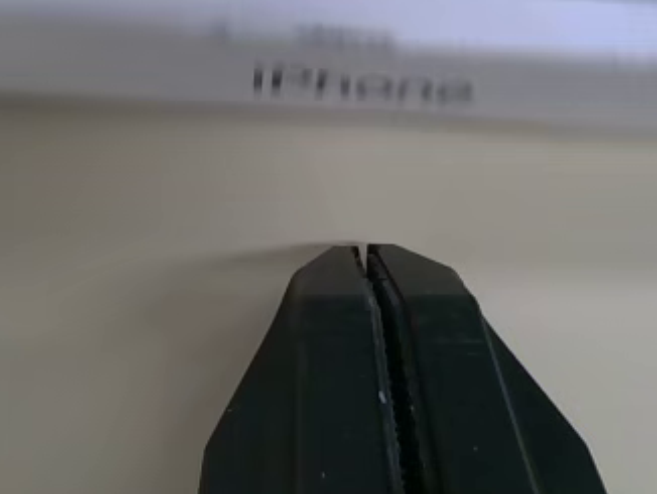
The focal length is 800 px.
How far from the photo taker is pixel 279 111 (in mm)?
97

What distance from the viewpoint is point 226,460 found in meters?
0.065

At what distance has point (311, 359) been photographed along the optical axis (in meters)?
0.071

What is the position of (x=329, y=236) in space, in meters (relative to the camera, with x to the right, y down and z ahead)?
(0.000, -0.001, 0.101)

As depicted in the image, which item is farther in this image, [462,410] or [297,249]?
[297,249]

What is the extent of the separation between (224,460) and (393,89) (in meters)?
0.046

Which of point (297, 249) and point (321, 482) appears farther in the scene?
point (297, 249)

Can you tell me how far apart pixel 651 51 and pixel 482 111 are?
2.0 centimetres

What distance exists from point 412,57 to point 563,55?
16mm

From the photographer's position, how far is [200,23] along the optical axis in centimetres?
7.9

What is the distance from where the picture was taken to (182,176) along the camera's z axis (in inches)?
3.92

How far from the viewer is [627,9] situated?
86 mm

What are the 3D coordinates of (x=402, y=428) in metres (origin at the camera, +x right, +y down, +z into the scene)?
(0.006, 0.015, 0.068)

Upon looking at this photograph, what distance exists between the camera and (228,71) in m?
0.087

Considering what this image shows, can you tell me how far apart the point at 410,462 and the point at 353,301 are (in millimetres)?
18

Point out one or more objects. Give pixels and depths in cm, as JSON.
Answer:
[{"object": "lid", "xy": [351, 39], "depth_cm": 8.0}]

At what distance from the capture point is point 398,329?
75 mm
